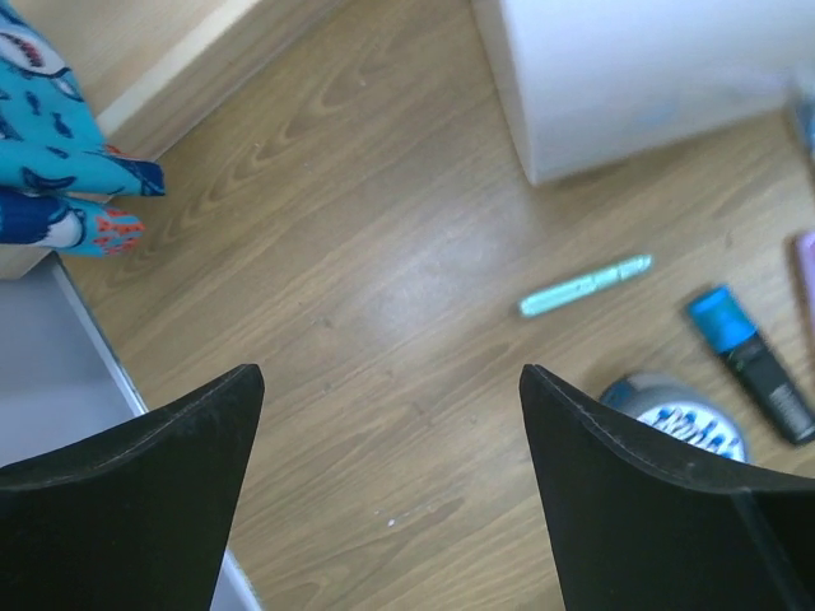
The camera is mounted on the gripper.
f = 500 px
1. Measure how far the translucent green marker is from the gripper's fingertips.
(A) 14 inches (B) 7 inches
B
